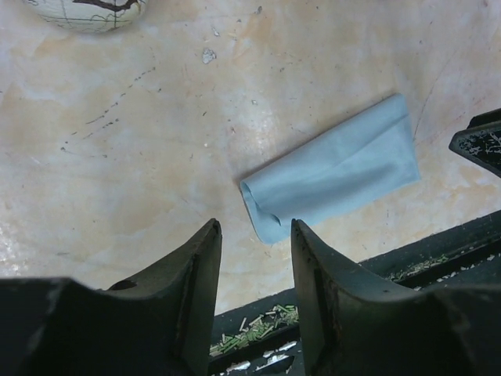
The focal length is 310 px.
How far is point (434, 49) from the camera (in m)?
0.235
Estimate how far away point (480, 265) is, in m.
0.281
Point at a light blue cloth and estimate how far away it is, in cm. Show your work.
Position in the image: (362, 160)
Edges: (317, 137), (351, 210)
Span in pixels = sqrt((351 - 317)^2 + (210 - 137)^2) = 81 px
Actual span ≈ 6.1 cm
Depth = focal length * actual span / span in pixels = 310 * 6.1 / 81 = 23.3 cm
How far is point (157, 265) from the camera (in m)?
0.092
